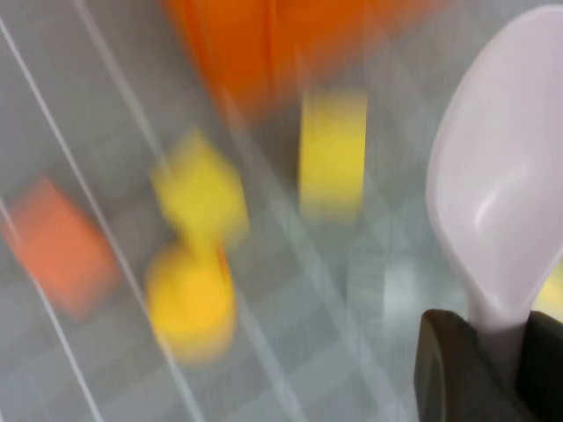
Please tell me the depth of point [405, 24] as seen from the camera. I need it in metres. 0.384 m
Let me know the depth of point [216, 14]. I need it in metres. 0.274 m
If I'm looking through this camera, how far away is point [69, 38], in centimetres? 36.8 cm
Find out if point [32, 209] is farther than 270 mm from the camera Yes
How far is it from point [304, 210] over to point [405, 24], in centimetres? 15.8 cm
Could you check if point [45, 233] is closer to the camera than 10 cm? No
